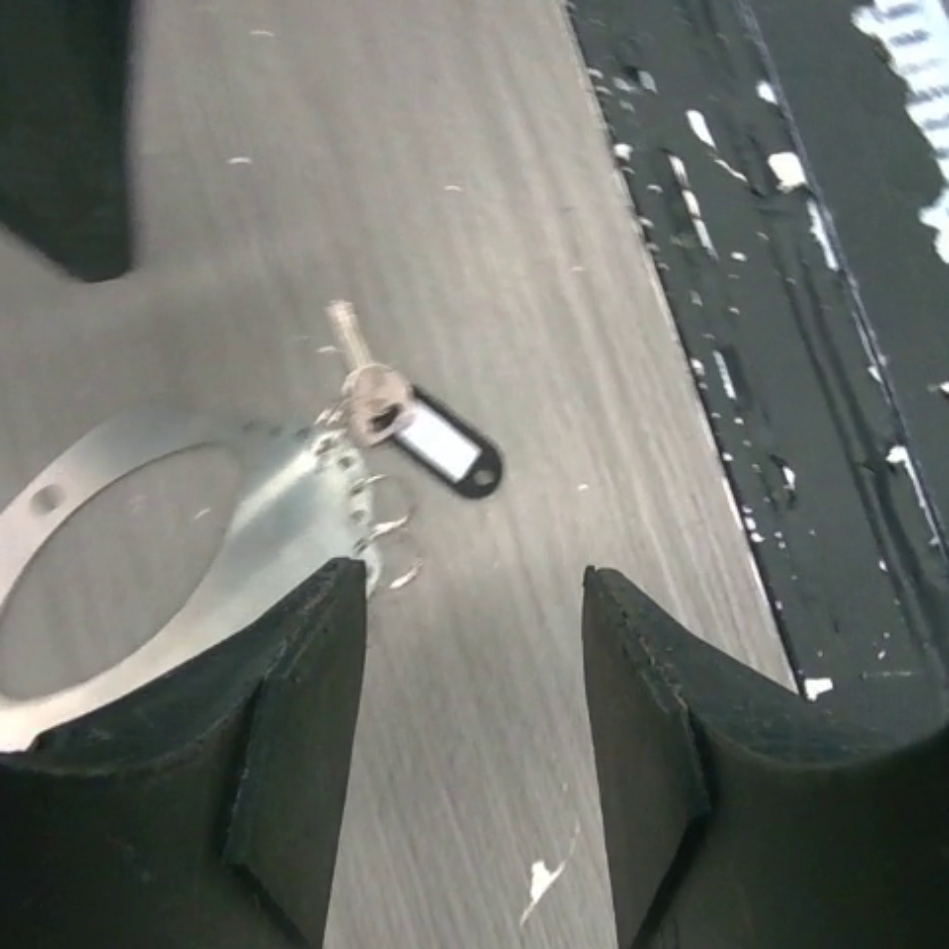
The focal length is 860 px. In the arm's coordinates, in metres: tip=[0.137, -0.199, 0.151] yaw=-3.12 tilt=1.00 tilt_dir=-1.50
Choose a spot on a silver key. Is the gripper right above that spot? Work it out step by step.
Silver key: at (378, 394)
Spot straight below the gripper: (506, 586)
Error right in the picture ≈ -0.044 m
Error up in the picture ≈ 0.065 m
Picture right, in the arm's axes = (cos(yaw), sin(yaw)) = (cos(-3.12), sin(-3.12)) = (-1.000, -0.022)
Picture up, in the arm's axes = (-sin(yaw), cos(yaw)) = (0.022, -1.000)
Move = error right × picture right + error up × picture up = -0.044 × (-1.000, -0.022) + 0.065 × (0.022, -1.000) = (0.045, -0.064) m
Target = tip + move = (0.137, -0.199) + (0.045, -0.064) = (0.182, -0.263) m
Distance to move = √(0.045² + (-0.064)²) = 0.078 m
Lined up (within 0.02 m)? 0.078 ≥ 0.02, so no
